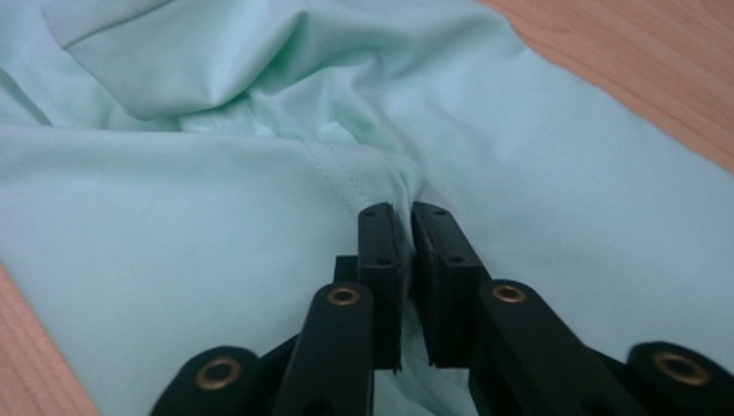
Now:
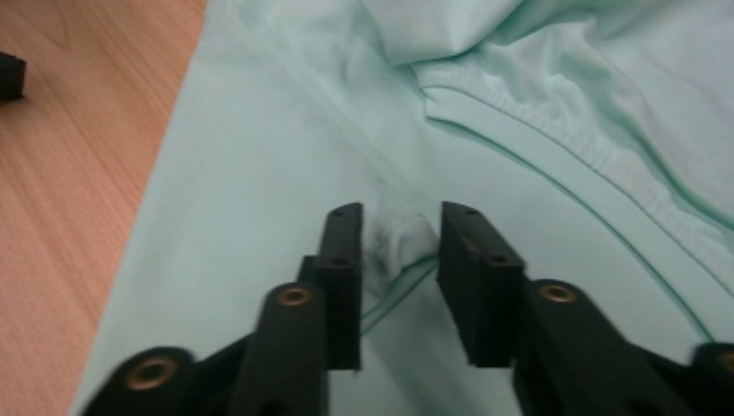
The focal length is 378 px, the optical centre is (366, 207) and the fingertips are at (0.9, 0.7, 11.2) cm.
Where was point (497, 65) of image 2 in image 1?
[266, 115]
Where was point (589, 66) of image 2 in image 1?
[357, 116]
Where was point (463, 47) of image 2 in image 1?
[222, 99]
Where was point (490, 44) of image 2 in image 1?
[257, 92]
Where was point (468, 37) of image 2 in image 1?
[226, 87]
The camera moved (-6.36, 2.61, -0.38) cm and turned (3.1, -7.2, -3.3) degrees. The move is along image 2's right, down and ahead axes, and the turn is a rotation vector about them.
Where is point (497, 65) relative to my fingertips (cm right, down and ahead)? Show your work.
Same point in image 1: (266, 115)
Lens distortion: small
Corrected for the turn = (266, 115) rotated by (-3.1, 7.2, 3.3) degrees = (321, 134)
Disparity in x = 321 − 497 = -176 px
Pixels from centre = 321 − 366 = -45 px
Depth = (focal length × move right − pixels from centre × move ahead) ÷ disparity = (378 × (-6.36) − (-45) × (-0.38)) ÷ (-176) = (-2404.08 − 17.1) ÷ (-176) = -2421.18 ÷ (-176) = 13.8 cm
Right of the camera = (x − centre x) × depth ÷ focal length = (497 − 366) × 13.8 ÷ 378 = 4.8 cm
Down from the camera = (y − centre y) × depth ÷ focal length = (65 − 207) × 13.8 ÷ 378 = -5.2 cm
From the fingertips = (right, down, depth) − fingertips = (4.8, -5.2, 13.8) − (0.9, 0.7, 11.2) = (3.9, -5.9, 2.6) cm
Would the fingertips close on that exact spot? no
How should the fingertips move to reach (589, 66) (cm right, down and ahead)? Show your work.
Same point in image 1: (357, 116)
Lens distortion: small
Corrected for the turn = (357, 116) rotated by (-3.1, 7.2, 3.3) degrees = (409, 138)
Disparity in x = 409 − 589 = -180 px
Pixels from centre = 409 − 366 = 43 px
Depth = (focal length × move right − pixels from centre × move ahead) ÷ disparity = (378 × (-6.36) − 43 × (-0.38)) ÷ (-180) = (-2404.08 − (-16.34)) ÷ (-180) = -2387.74 ÷ (-180) = 13.3 cm
Right of the camera = (x − centre x) × depth ÷ focal length = (589 − 366) × 13.3 ÷ 378 = 7.8 cm
Down from the camera = (y − centre y) × depth ÷ focal length = (66 − 207) × 13.3 ÷ 378 = -5.0 cm
From the fingertips = (right, down, depth) − fingertips = (7.8, -5.0, 13.3) − (0.9, 0.7, 11.2) = (6.9, -5.7, 2.1) cm
Would the fingertips close on that exact spot? no
